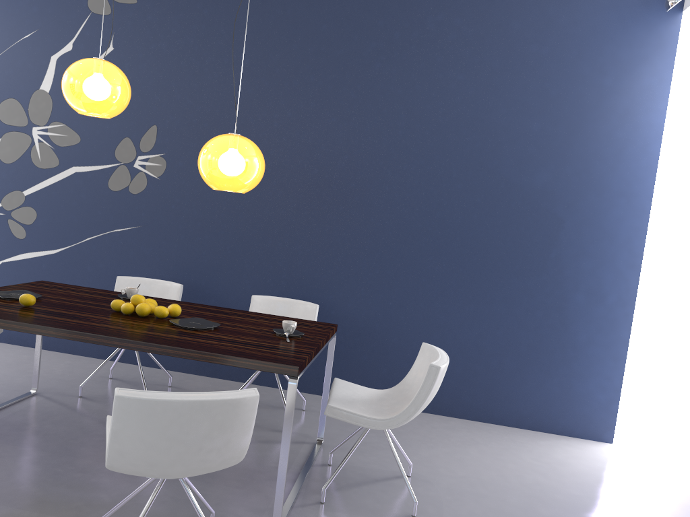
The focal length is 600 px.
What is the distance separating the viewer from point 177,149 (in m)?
4.86

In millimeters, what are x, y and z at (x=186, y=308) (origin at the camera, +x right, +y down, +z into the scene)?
(-979, 310, 3686)

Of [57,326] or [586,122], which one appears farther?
[586,122]

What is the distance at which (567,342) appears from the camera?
4.52 metres

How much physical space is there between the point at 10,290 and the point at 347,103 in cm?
268

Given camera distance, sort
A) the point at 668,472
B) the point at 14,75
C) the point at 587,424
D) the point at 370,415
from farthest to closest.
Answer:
1. the point at 14,75
2. the point at 587,424
3. the point at 668,472
4. the point at 370,415

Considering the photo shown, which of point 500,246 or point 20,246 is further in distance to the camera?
point 20,246

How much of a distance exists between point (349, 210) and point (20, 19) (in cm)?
320

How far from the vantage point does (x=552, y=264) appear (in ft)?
14.8

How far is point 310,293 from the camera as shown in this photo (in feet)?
15.7

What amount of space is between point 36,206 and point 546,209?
418cm

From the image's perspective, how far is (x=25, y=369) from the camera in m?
4.58

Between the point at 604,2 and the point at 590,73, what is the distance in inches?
20.2

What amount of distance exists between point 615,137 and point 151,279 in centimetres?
363

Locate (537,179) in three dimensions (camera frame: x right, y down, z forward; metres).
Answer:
(1.44, -0.59, 4.48)

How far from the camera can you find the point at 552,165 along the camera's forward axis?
4.46 meters

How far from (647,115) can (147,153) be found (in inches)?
152

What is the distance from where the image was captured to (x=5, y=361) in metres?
4.71

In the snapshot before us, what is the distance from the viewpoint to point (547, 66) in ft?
14.5

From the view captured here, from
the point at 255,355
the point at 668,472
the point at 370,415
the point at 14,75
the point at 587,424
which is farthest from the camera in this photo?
the point at 14,75

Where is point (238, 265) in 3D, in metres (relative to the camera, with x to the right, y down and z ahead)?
(-0.87, 0.06, 4.85)

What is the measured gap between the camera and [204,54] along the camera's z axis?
15.7 ft

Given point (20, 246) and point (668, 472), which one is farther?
point (20, 246)
